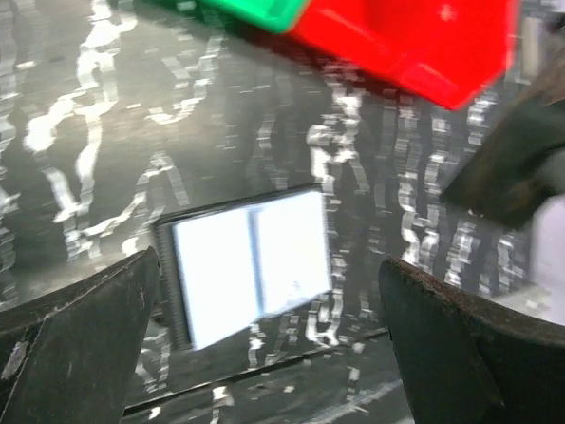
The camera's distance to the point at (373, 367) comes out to 0.419 meters.
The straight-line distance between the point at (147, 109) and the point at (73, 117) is 0.046 meters.
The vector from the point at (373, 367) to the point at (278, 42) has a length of 0.350 meters.
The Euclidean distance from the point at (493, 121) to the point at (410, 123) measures 0.197 meters.
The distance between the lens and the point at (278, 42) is 0.305 meters.
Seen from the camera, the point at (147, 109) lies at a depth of 0.246 meters.
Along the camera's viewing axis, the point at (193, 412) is 0.288 meters out.
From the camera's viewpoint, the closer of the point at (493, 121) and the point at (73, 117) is the point at (73, 117).
